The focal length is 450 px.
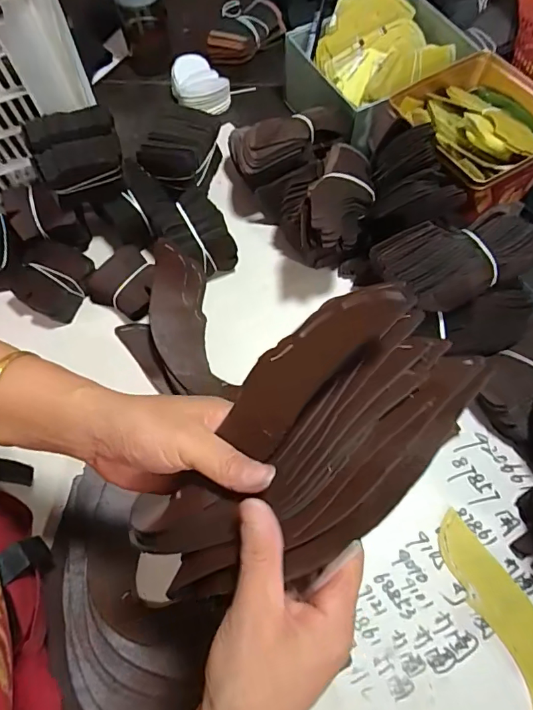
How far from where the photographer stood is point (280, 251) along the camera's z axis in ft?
2.174

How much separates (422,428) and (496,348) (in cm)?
36.0

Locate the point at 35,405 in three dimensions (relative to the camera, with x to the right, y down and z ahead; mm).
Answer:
(-142, 31, 274)

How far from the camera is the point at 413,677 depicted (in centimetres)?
45.2

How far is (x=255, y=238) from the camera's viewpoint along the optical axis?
0.676m

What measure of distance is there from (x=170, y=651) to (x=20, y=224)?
53.5cm

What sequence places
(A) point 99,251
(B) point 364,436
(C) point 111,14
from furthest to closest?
(C) point 111,14 → (A) point 99,251 → (B) point 364,436

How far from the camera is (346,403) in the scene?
0.259 meters

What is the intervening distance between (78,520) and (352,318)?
407mm

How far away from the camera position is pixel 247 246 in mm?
669

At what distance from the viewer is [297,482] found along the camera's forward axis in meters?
0.252

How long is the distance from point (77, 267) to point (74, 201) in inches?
3.36

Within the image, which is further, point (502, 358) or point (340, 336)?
point (502, 358)

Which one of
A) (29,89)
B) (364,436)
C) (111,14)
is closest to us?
(364,436)

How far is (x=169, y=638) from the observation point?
17.51 inches

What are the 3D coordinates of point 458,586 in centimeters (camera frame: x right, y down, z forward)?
(20.5, 24.8, 48.8)

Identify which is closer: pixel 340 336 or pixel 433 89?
pixel 340 336

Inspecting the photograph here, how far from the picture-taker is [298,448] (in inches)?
10.07

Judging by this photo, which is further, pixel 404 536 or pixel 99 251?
pixel 99 251

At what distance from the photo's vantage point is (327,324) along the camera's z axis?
26.8 cm

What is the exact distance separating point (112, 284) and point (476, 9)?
77.8cm

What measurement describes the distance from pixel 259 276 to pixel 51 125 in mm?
317

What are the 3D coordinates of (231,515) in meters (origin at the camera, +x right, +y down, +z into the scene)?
(-0.021, 0.093, 0.261)
